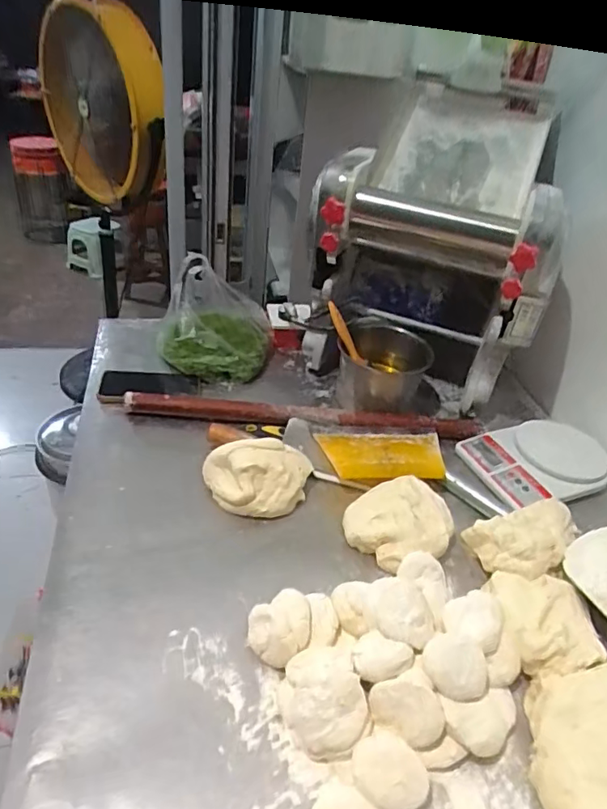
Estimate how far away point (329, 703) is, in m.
0.46
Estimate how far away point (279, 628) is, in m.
0.53
